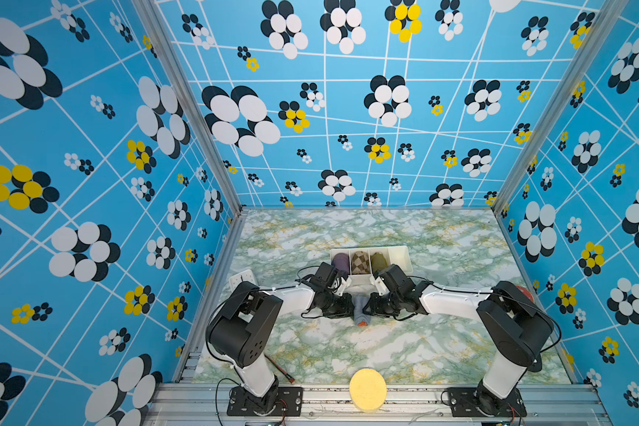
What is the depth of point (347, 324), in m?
0.889
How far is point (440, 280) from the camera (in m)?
0.999
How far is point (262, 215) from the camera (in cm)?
120.1
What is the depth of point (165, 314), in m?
0.815
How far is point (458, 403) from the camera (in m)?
0.743
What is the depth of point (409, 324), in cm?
89.4
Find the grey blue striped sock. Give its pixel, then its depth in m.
(361, 319), 0.860 m
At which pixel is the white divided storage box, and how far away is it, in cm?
(361, 264), 97.5 cm
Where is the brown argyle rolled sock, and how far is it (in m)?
(360, 260), 0.982 m
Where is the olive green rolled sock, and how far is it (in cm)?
(378, 260), 99.0 cm
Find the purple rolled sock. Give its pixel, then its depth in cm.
(340, 260), 99.7 cm
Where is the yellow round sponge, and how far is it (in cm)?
(368, 388), 74.6 cm
